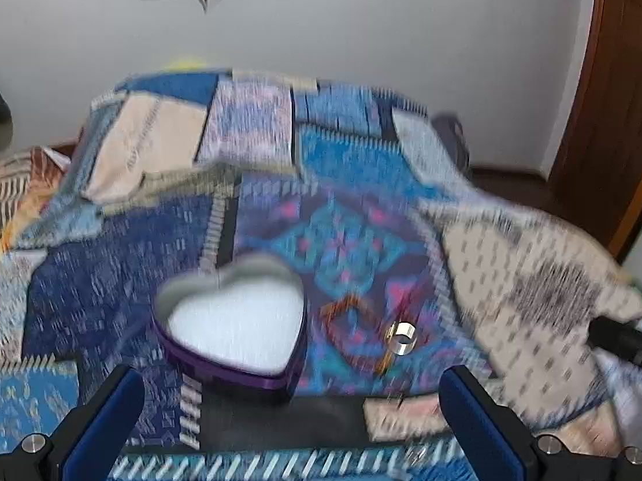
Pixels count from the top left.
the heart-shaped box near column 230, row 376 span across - 95 millimeters
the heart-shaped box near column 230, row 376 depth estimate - 186 millimeters
